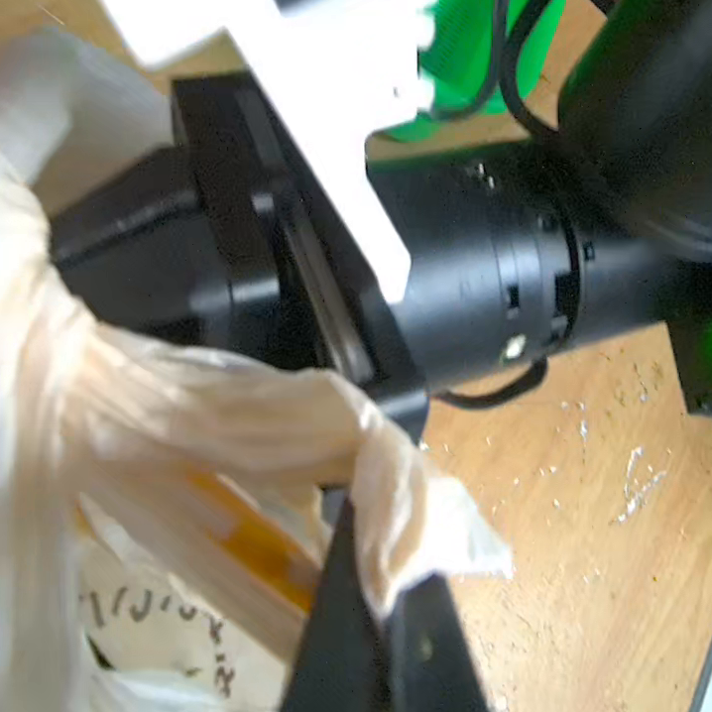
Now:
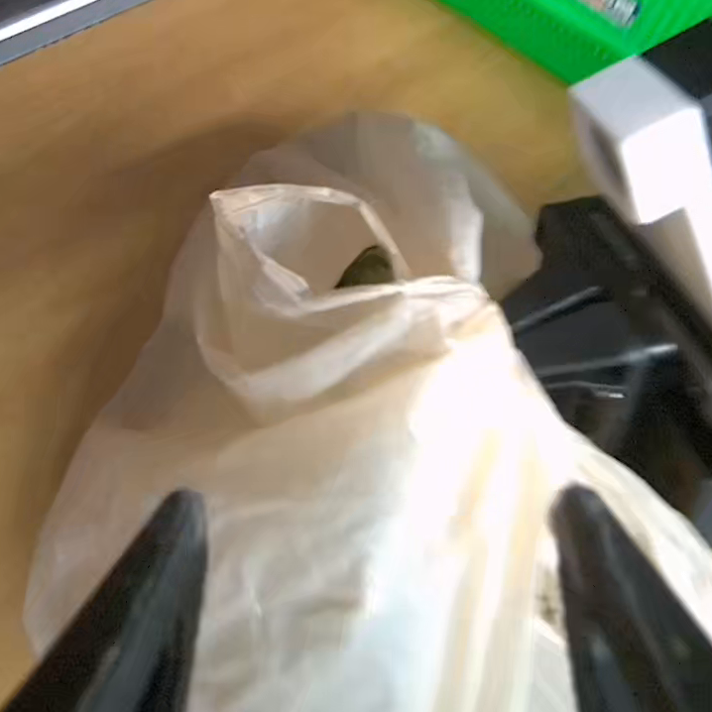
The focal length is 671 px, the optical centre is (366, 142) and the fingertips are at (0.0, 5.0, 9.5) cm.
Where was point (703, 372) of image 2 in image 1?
[335, 329]
